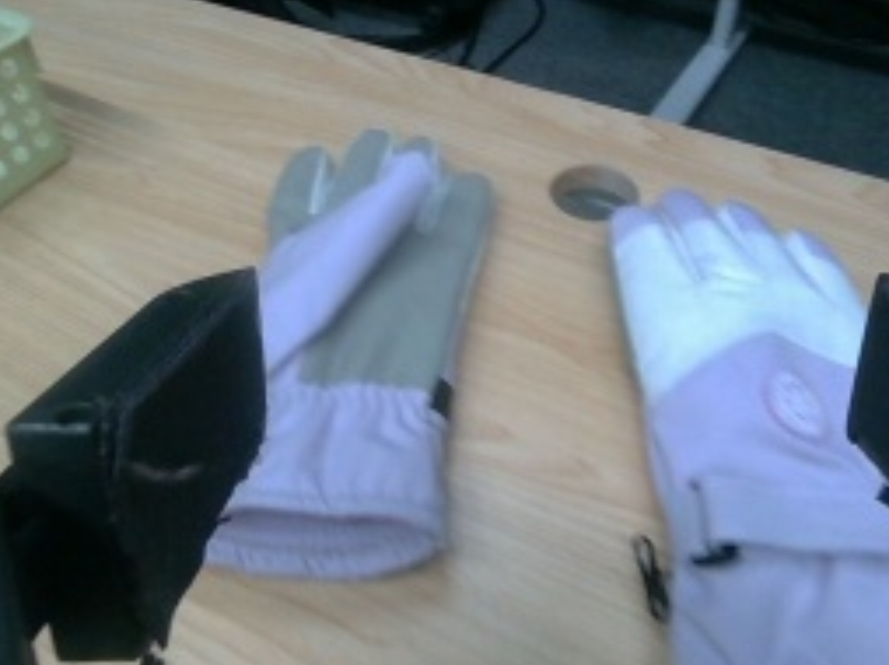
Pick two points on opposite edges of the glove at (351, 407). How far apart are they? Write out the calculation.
Actual size ≈ 18.9 cm
Endpoints: (321, 574), (399, 147)
Apparent size = √((399 - 321)² + (574 - 147)²) = 434 px
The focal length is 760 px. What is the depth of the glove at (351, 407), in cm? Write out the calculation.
Distance = focal length × actual size / apparent size = 760 × 18.9 / 434 = 33.1 cm
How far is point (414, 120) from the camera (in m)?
0.481
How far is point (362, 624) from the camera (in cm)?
26.5
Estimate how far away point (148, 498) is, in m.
0.067
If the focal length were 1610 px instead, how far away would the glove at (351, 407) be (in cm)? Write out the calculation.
Distance = focal length × actual size / apparent size = 1610 × 18.9 / 434 = 70.1 cm
